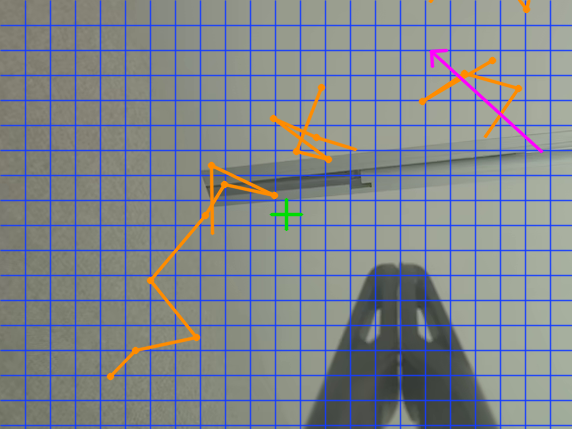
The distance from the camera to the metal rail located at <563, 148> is 0.653 m.
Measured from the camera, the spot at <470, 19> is 0.585 m away.
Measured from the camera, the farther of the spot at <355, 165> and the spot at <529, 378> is the spot at <529, 378>.
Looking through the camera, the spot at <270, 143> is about 0.710 m away.
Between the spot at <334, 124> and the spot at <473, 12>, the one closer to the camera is the spot at <473, 12>.
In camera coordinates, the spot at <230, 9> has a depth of 0.626 m.
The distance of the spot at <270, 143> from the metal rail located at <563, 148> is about 0.431 m.
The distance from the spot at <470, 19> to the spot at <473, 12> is 0.009 m.
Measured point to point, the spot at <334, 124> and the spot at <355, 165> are 0.068 m apart.
